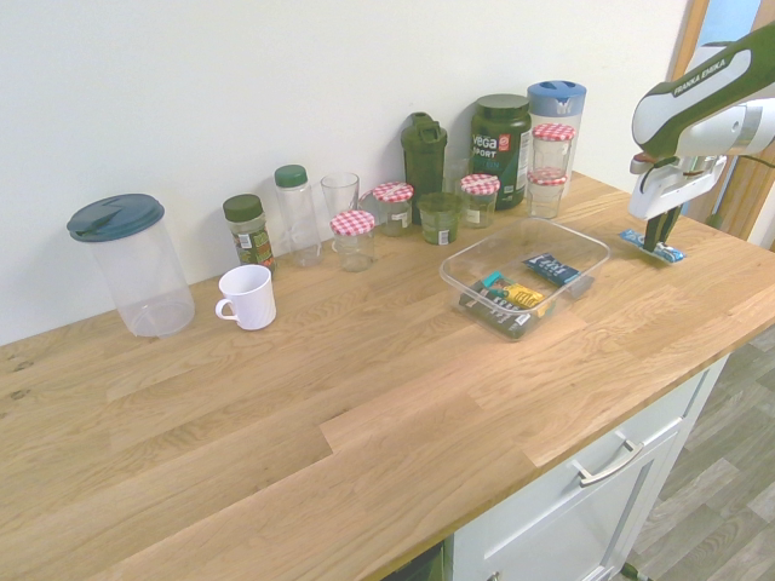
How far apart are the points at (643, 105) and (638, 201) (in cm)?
16.9
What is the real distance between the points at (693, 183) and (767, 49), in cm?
36.3
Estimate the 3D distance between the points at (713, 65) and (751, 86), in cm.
5.9
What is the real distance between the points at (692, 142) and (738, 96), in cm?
12.0
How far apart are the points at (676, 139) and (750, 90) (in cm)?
12.8
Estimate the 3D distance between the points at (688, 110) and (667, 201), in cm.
24.4
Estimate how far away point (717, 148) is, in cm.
63.3
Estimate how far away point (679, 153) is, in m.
0.646
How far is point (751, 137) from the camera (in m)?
0.616
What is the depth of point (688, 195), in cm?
80.7
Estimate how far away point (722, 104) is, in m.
0.530
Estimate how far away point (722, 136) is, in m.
0.617
